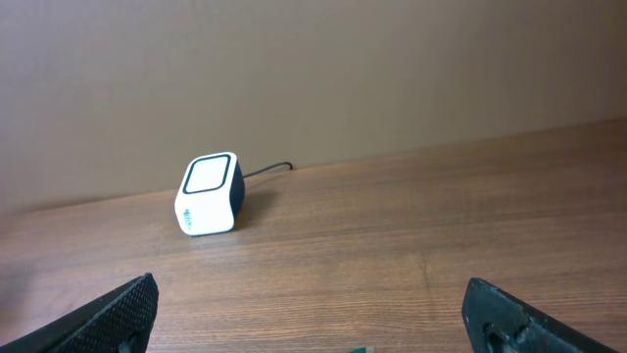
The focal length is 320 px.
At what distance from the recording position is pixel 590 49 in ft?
1.653

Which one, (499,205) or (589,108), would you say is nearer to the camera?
(499,205)

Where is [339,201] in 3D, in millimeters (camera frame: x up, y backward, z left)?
(-41, -500, -45)

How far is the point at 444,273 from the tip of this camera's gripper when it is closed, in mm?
278

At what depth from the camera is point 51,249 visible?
0.560 meters

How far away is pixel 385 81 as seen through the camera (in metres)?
0.553

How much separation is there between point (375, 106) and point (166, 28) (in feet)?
1.277

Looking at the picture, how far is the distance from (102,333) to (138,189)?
2.351 feet

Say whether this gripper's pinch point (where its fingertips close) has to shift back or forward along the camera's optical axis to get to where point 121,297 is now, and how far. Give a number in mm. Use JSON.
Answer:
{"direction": "back", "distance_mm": 17}

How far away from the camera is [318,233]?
0.433 metres

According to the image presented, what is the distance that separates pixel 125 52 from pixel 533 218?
68.3cm

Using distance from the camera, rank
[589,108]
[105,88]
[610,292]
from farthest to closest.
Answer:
[105,88], [589,108], [610,292]

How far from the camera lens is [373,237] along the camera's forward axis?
403 mm

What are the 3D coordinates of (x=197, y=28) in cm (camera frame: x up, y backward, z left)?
(24.9, -53.8, 19.3)

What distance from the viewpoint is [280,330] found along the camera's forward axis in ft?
1.002

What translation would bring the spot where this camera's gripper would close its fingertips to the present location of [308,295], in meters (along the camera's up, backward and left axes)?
(-0.094, -0.245, 0.003)

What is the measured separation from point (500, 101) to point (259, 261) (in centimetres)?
48.6

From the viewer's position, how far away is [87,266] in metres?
0.484

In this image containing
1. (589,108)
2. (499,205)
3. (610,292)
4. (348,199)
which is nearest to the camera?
(610,292)

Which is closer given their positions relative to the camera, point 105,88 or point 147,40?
point 147,40

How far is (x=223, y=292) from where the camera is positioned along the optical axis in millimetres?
369

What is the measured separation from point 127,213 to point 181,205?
0.228 meters

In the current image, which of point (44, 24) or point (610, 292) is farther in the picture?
point (44, 24)

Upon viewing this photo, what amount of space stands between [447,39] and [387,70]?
0.341ft

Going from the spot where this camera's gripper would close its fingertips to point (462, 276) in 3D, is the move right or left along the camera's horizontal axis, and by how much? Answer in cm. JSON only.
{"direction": "right", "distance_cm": 15.3}

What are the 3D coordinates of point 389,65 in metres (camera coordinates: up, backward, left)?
(0.187, -0.540, -0.134)

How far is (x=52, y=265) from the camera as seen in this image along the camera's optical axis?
20.07 inches
